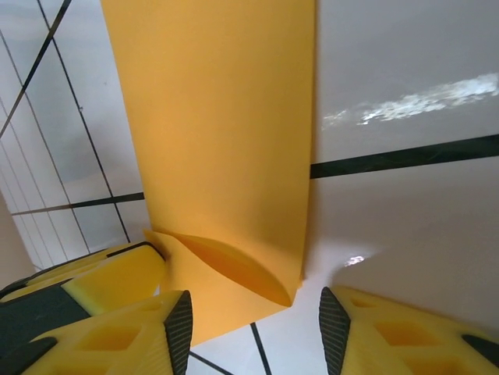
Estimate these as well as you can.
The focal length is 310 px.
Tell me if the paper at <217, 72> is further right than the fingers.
Nope.

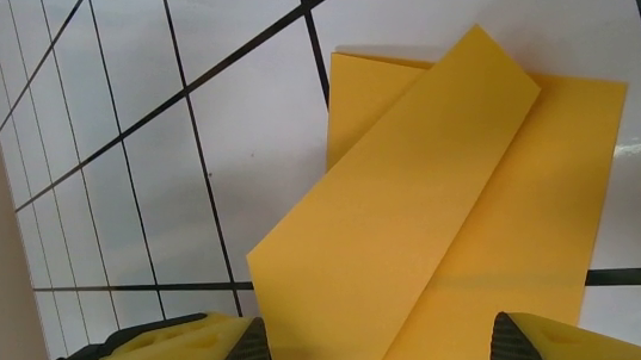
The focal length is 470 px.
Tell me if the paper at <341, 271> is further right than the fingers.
Nope.

